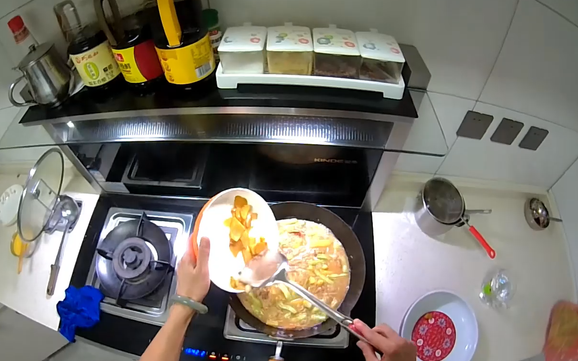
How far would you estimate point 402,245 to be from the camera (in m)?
0.78

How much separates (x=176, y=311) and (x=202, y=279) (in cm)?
6.9

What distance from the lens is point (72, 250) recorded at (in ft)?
2.42

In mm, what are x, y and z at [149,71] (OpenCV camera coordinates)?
(-234, -194, 444)

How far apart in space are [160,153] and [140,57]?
1.801 feet

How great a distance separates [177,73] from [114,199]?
25.78 inches

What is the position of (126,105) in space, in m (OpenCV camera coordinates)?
(-0.313, -0.152, 0.501)

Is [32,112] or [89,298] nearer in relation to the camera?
[32,112]

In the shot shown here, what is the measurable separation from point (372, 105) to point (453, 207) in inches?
18.46

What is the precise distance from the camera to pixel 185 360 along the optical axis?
614 millimetres

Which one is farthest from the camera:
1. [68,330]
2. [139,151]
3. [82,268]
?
[139,151]

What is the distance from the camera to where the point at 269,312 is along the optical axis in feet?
1.99

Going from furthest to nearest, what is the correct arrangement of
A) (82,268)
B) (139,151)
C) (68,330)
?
(139,151) > (82,268) > (68,330)

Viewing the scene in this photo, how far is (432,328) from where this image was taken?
64.0 centimetres

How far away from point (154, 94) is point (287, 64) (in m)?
0.25

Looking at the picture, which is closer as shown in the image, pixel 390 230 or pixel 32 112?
pixel 32 112

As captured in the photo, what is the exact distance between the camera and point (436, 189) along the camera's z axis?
29.60 inches

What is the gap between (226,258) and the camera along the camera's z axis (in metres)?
0.54

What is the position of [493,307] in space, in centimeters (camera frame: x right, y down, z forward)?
(59.8, 34.2, 63.3)

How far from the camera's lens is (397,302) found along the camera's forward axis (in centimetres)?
68.5

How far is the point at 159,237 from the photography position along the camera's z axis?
75.8 cm

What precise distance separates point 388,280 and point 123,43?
31.62 inches

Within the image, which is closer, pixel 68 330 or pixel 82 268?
pixel 68 330
